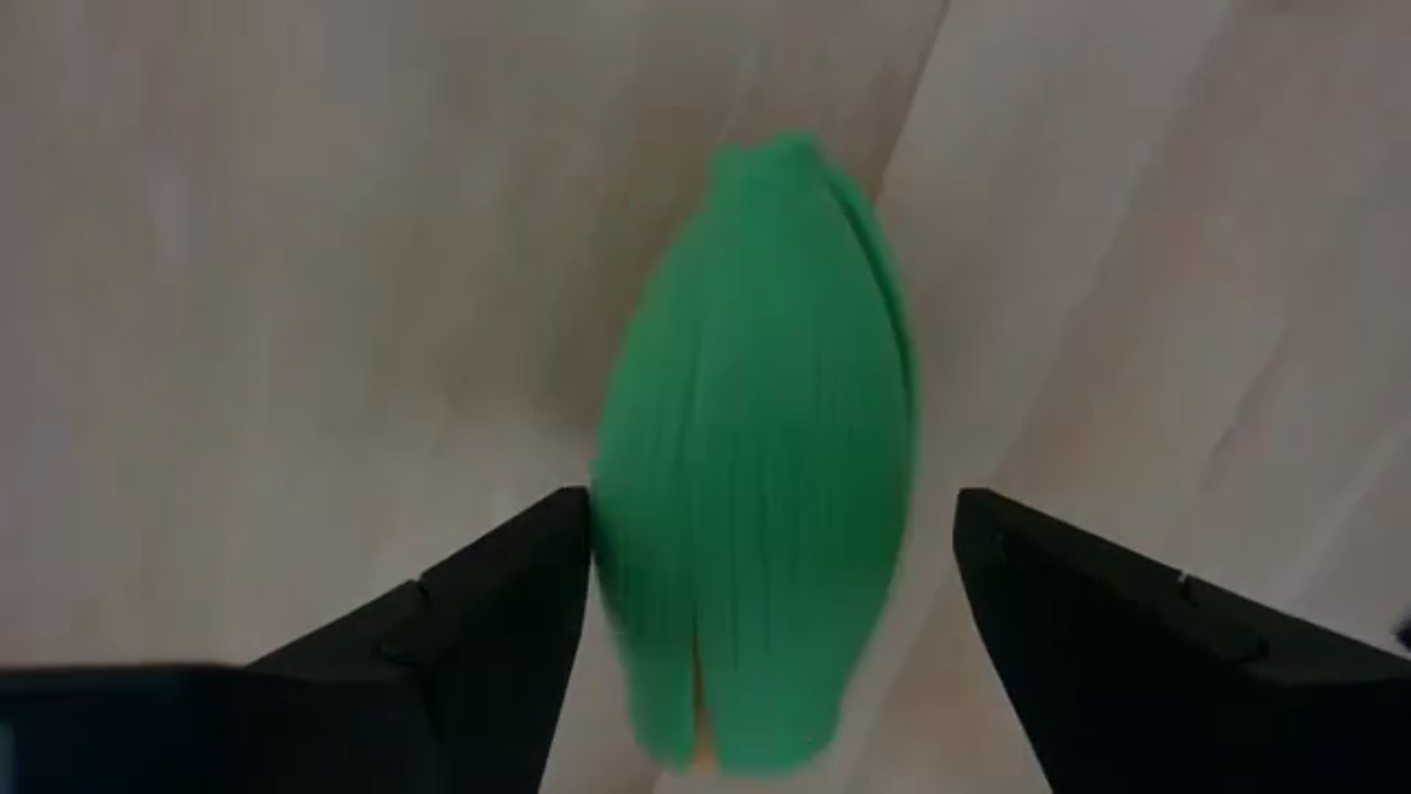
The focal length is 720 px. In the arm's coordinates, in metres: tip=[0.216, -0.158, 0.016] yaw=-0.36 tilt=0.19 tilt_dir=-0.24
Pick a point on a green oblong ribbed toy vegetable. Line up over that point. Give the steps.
Green oblong ribbed toy vegetable: pixel (761, 451)
Going straight down, the gripper lands at: (776, 528)
Error right in the picture ≈ -0.006 m
Error up in the picture ≈ 0.018 m
Picture right, in the arm's axes = (cos(yaw), sin(yaw)) = (cos(-0.36), sin(-0.36)) = (0.936, -0.352)
Picture up, in the arm's axes = (-sin(yaw), cos(yaw)) = (0.352, 0.936)
Move = error right × picture right + error up × picture up = -0.006 × (0.936, -0.352) + 0.018 × (0.352, 0.936) = (0.001, 0.019) m
Goal = tip + move = (0.216, -0.158) + (0.001, 0.019) = (0.217, -0.139) m
Length of the move = √(0.001² + 0.019²) = 0.019 m
Lined up before moving (within 0.02 m)? 0.019 < 0.02, so yes
